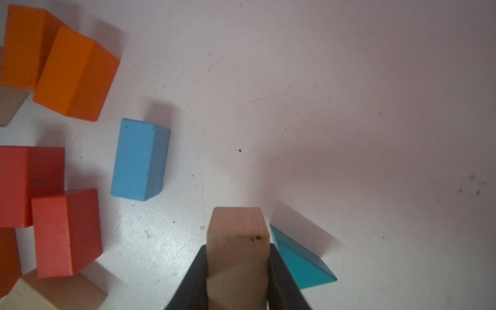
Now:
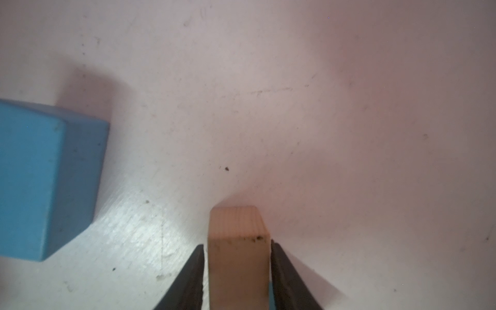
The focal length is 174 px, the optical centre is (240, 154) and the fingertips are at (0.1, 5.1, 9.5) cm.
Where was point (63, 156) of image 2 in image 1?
[154, 144]
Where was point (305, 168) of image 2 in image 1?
[292, 145]
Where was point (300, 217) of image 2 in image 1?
[294, 180]
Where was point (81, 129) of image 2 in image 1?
[161, 130]
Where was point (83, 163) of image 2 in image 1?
[160, 150]
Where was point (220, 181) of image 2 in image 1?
[236, 159]
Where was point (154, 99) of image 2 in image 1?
[194, 113]
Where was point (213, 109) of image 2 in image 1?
[228, 114]
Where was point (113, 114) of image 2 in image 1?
[172, 124]
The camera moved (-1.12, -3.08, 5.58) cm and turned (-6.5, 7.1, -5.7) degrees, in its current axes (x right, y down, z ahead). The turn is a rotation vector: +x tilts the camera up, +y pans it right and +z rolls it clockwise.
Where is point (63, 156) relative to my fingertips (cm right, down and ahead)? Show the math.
Match in image 1: (154, 144)
Lens distortion: small
With the camera's turn undone = (154, 144) rotated by (6.5, -7.1, 5.7) degrees = (126, 112)
Parallax in x = 126 - 63 = 63 px
Pixels from centre = 126 - 240 = -114 px
Depth = (focal length * move right - pixels from centre * move ahead) / parallax = (174 * (-1.12) - (-114) * 5.58) / 63 = (-194.88 - (-636.12)) / 63 = 441.24 / 63 = 7.0 cm
Right of the camera = (x - centre x) * depth / focal length = (63 - 240) * 7.0 / 174 = -7.1 cm
Down from the camera = (y - centre y) * depth / focal length = (156 - 154) * 7.0 / 174 = 0.1 cm
From the fingertips = (right, down, depth) - fingertips = (-7.1, 0.1, 7.0) - (0.1, 5.1, 9.5) = (-7.2, -5.0, -2.5) cm
Would closing now pinch that exact spot? no
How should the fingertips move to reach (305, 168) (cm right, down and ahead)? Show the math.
Match in image 1: (292, 145)
Lens distortion: small
With the camera's turn undone = (292, 145) rotated by (6.5, -7.1, 5.7) degrees = (271, 130)
Parallax in y = 130 - 168 = -38 px
Pixels from centre = 130 - 154 = -24 px
Depth = (focal length * move down - pixels from centre * move ahead) / parallax = (174 * (-3.08) - (-24) * 5.58) / (-38) = (-535.92 - (-133.92)) / (-38) = -402 / (-38) = 10.6 cm
Right of the camera = (x - centre x) * depth / focal length = (305 - 240) * 10.6 / 174 = 4.0 cm
Down from the camera = (y - centre y) * depth / focal length = (168 - 154) * 10.6 / 174 = 0.9 cm
From the fingertips = (right, down, depth) - fingertips = (4.0, 0.9, 10.6) - (0.1, 5.1, 9.5) = (3.9, -4.2, 1.1) cm
Would closing now pinch that exact spot? no
